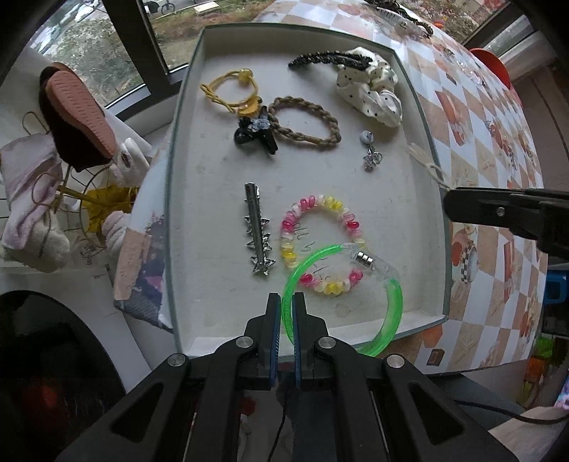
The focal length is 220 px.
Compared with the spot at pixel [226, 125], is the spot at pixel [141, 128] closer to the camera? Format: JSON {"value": false}
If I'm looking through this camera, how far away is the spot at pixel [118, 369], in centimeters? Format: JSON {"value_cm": 45.3}
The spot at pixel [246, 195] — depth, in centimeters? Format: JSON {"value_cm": 14.5}
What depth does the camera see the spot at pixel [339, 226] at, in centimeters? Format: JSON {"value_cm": 16.5}
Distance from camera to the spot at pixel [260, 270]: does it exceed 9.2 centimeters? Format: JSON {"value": true}
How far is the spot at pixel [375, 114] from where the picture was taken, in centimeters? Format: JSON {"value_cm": 15.4}
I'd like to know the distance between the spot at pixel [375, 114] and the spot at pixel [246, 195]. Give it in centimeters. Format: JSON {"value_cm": 13.0}
